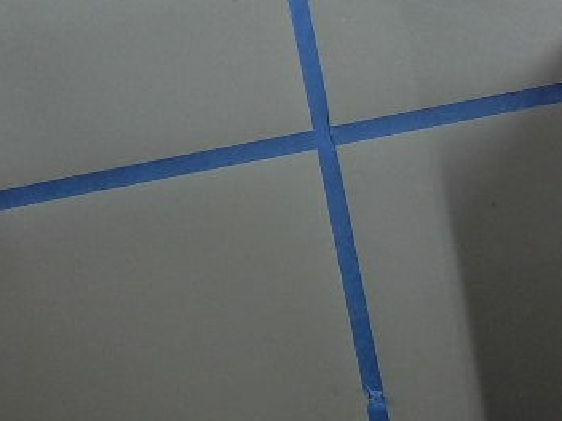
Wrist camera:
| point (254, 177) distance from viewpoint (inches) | 15.1 |
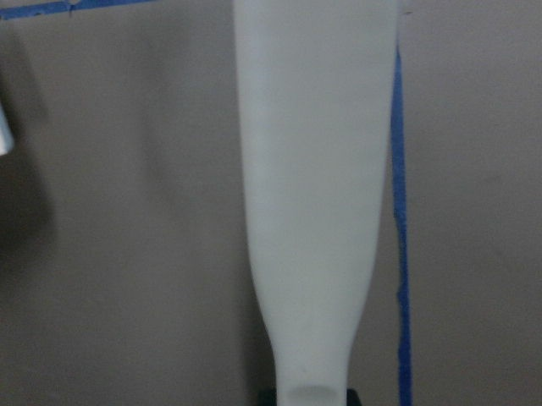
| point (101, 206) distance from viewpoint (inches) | 13.3 |
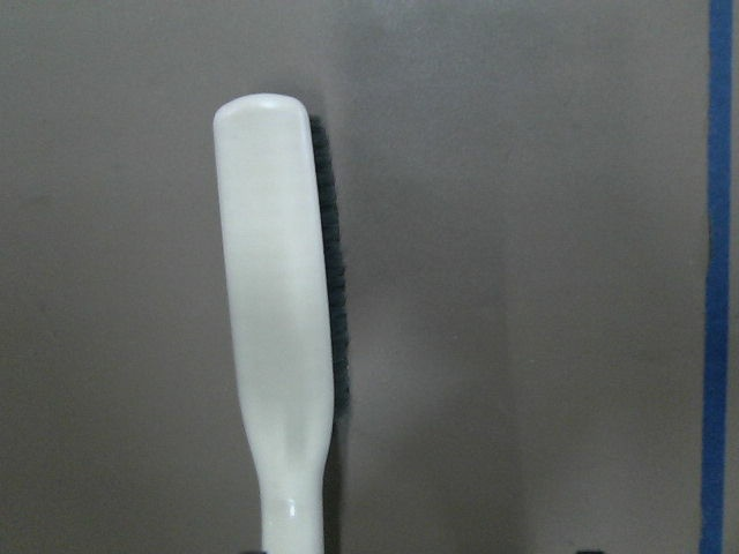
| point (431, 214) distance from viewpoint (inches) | 10.2 |
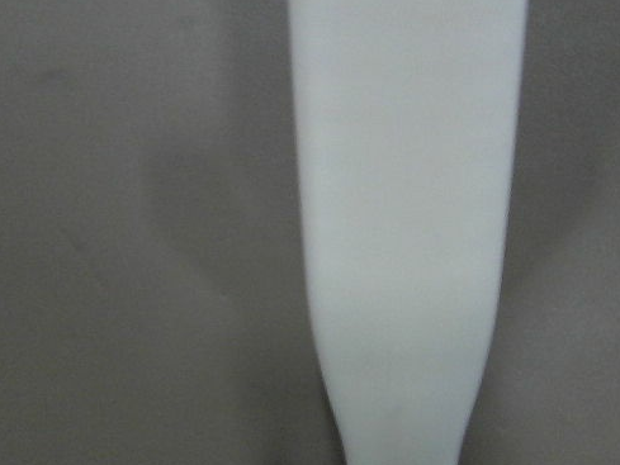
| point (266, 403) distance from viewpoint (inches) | 8.6 |
